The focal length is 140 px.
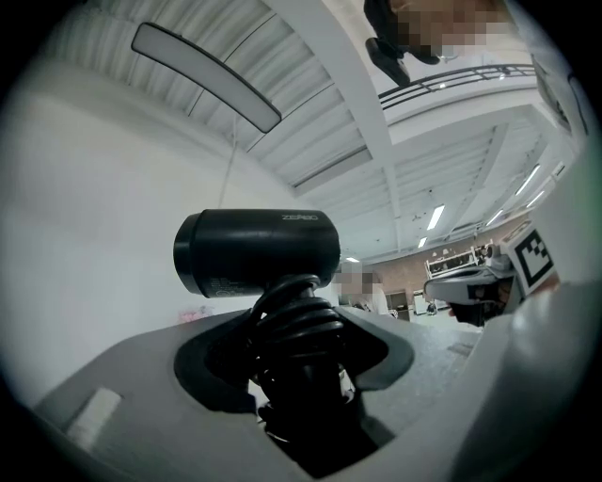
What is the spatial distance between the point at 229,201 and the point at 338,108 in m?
1.325

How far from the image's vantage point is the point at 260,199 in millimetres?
1394

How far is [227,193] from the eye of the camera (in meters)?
1.081

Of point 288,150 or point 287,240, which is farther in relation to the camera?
point 288,150

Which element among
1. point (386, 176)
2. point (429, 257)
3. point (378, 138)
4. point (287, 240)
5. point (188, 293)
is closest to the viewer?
point (287, 240)

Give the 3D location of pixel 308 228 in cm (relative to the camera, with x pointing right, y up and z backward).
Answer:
(0.5, 0.9, -11.5)

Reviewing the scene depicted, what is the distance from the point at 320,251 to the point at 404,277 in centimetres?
663.2

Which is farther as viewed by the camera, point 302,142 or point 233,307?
point 302,142

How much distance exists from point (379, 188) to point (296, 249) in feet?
8.461

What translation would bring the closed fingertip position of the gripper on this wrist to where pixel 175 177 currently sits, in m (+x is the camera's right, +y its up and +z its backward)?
(-0.879, 0.479, -0.625)

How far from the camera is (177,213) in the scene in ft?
2.356

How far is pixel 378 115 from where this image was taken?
90.4cm

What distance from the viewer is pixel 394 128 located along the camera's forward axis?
3.837 ft

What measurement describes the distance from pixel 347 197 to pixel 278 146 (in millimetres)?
1432

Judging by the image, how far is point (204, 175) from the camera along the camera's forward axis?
0.934 meters

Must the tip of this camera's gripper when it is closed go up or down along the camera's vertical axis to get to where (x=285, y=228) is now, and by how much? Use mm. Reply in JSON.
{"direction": "up", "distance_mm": 62}

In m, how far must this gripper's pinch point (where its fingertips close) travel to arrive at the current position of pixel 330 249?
0.048

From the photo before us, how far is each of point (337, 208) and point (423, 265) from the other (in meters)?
4.943

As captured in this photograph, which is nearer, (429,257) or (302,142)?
(302,142)

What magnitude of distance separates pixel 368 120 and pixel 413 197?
6.979ft

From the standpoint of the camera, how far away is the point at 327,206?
2.569 meters

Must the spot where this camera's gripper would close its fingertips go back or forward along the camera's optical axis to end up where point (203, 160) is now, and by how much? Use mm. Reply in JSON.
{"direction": "forward", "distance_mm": 836}

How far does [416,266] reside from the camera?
15.812 feet

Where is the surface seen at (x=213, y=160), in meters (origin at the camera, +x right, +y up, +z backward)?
(-0.772, 0.691, -1.030)

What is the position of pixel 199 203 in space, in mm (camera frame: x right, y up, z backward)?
(-726, 253, -863)

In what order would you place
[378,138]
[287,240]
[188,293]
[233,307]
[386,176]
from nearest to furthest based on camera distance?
1. [287,240]
2. [188,293]
3. [233,307]
4. [378,138]
5. [386,176]

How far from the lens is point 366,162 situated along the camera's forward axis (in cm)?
145.1
